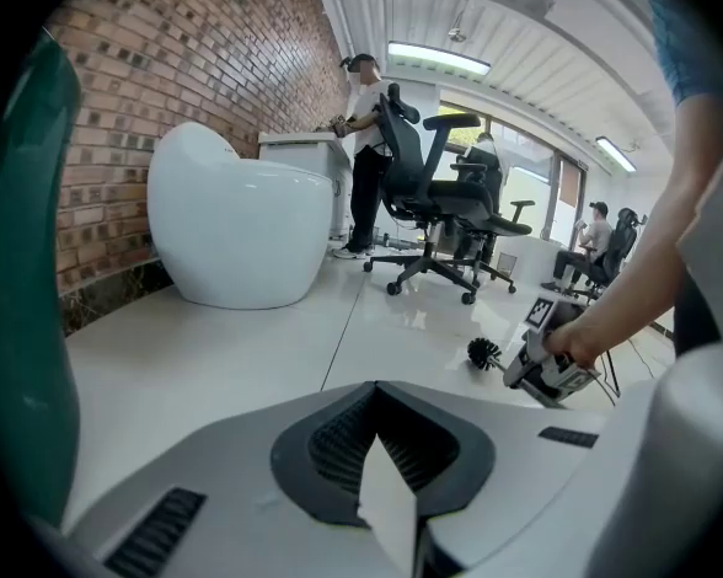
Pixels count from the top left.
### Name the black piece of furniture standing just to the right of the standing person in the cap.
An office chair

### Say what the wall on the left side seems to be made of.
Brick or brick-like tile

### How much extra distance from the camera does the person located at <367, 150> have compared with the brush located at <483, 352>?
~0.75 m

### How far into the scene is the spot at <504, 266>, counting from the camera?
~1.99 m

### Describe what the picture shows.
A fisheye view of a bright room with a rounded white tub-like fixture by a patterned wall, black office chairs, several people, and an arm on the right holding a device near a round black brush.

### Between the bathtub located at <239, 217> and the brush located at <483, 352>, what's the distance?
~0.73 m

